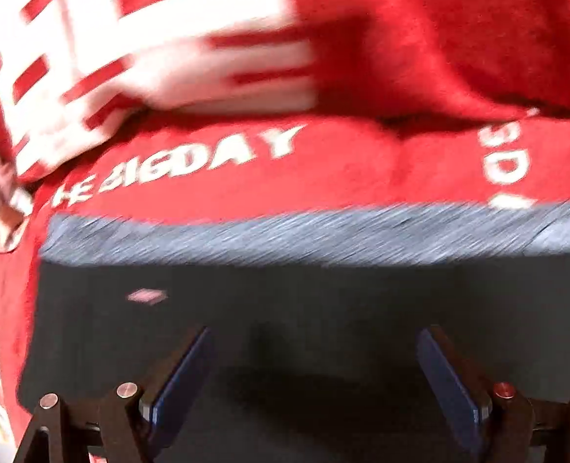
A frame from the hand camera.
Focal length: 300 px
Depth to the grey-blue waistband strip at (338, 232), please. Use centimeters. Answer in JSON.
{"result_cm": 18.8}
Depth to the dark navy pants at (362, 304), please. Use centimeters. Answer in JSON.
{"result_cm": 16.8}
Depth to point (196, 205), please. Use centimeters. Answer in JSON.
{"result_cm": 22.5}
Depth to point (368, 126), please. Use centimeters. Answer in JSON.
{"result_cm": 22.8}
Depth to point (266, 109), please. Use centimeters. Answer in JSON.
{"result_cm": 24.0}
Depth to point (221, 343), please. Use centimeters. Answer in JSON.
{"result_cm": 17.4}
